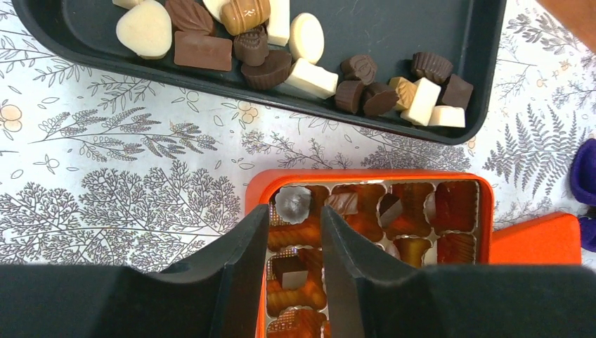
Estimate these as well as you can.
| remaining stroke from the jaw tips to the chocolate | 11 centimeters |
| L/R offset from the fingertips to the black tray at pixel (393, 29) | right: 8 centimeters |
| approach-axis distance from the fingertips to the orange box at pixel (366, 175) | 4 centimeters |
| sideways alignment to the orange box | right: 5 centimeters |
